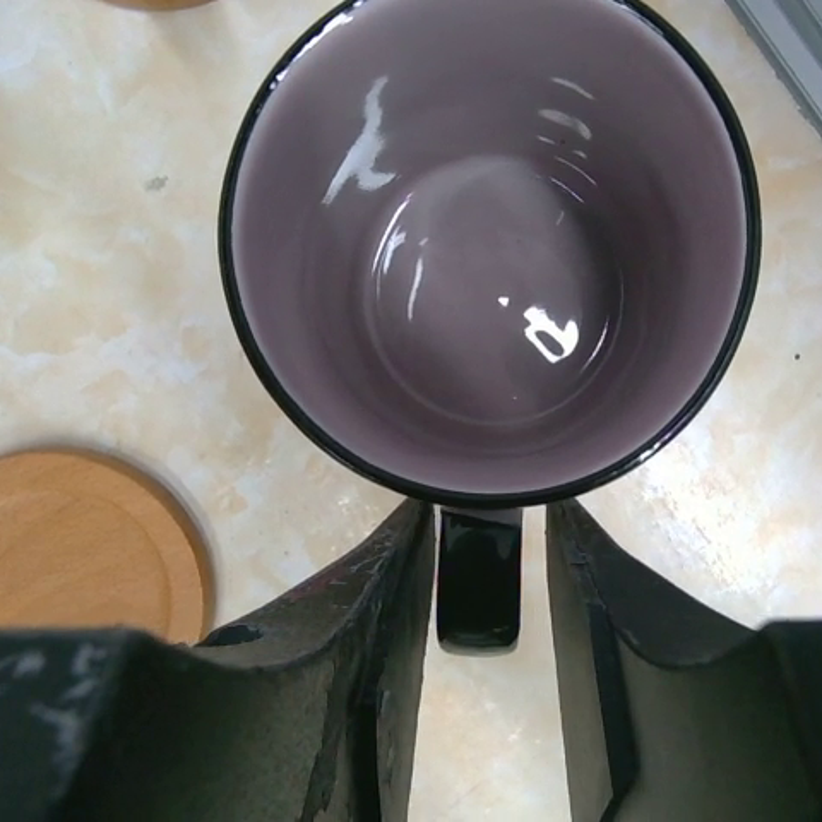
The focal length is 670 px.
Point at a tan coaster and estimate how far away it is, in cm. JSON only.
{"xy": [77, 540], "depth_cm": 19.5}
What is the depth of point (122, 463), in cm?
19.9
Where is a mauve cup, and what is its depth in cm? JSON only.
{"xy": [494, 240], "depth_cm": 14.8}
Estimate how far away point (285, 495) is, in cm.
20.2
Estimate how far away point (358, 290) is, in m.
0.140
